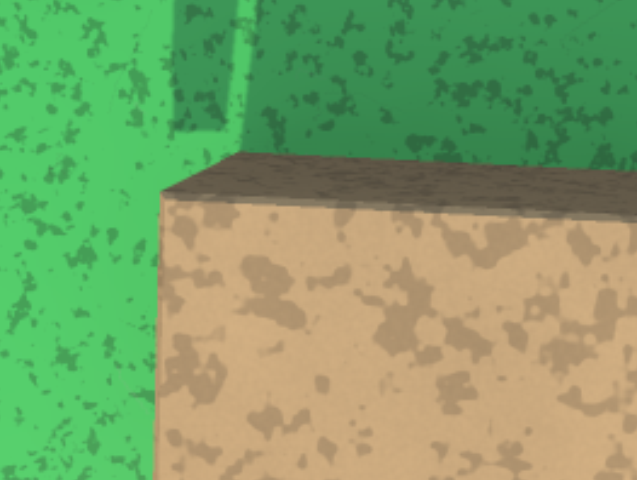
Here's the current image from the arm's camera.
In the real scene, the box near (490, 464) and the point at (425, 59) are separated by 2.9 inches, point to point.
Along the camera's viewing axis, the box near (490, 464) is 4.8 inches out.
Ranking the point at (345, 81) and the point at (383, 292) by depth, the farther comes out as the point at (345, 81).
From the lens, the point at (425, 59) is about 6.7 inches away.
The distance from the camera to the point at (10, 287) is 7.2 inches.
